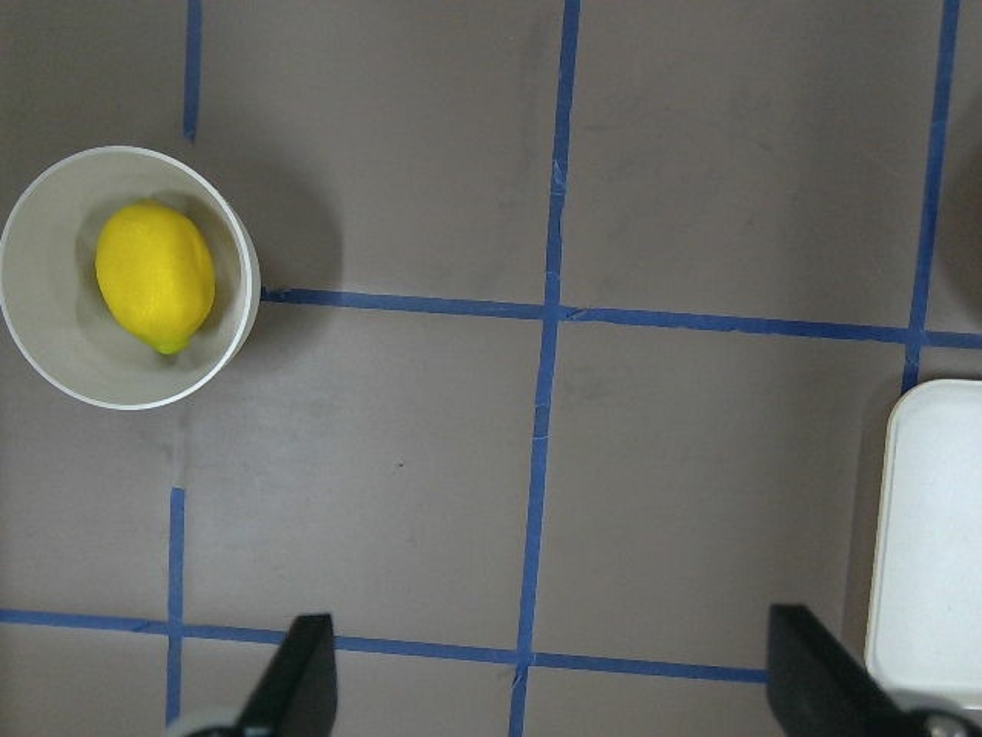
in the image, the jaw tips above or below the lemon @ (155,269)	Below.
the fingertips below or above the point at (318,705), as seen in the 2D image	Above.
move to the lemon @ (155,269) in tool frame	0.212 meters left, 0.087 meters up and 0.270 meters forward.
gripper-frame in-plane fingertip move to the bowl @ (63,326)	0.280 meters left and 0.052 meters up.
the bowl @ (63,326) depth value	0.441 meters.
